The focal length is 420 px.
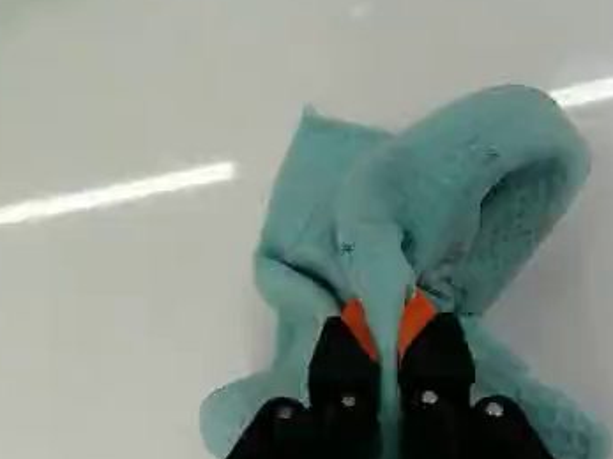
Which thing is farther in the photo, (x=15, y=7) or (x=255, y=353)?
(x=15, y=7)

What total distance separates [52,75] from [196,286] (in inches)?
8.45

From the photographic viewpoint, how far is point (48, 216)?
34.2cm

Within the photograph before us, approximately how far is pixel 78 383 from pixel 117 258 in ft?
0.278

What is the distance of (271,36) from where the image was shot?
307 mm

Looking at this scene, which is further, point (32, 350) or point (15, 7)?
point (15, 7)

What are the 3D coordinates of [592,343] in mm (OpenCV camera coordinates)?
(154, 62, 203)

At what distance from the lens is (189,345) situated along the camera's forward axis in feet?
0.935

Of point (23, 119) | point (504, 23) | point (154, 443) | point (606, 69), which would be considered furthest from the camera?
point (23, 119)

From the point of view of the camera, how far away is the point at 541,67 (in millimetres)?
239

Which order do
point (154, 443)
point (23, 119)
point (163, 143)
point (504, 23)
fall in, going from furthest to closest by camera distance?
point (23, 119), point (163, 143), point (154, 443), point (504, 23)

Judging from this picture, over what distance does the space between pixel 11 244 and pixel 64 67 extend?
14.0cm

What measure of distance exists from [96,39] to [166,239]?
176 millimetres

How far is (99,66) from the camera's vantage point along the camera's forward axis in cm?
35.2

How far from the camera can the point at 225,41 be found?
320 mm

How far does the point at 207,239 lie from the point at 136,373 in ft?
0.316

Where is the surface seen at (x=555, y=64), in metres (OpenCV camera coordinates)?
(0.153, -0.103, 0.236)

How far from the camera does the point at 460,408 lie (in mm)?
118

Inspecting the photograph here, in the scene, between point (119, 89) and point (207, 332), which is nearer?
point (207, 332)

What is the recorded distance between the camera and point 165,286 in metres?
0.299

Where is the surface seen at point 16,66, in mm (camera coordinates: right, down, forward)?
(-227, -131, 380)

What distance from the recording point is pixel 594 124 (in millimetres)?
222

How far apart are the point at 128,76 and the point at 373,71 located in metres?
0.187
